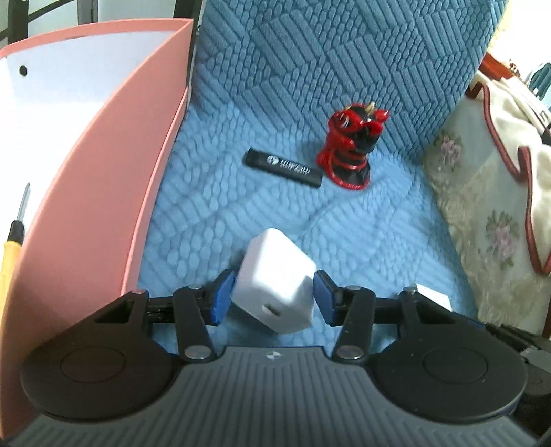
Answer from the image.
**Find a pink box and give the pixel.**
(114, 192)

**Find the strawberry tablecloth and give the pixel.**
I can't tell, because I don't see any strawberry tablecloth.

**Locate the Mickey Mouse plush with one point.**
No Mickey Mouse plush in view, so I can't say.

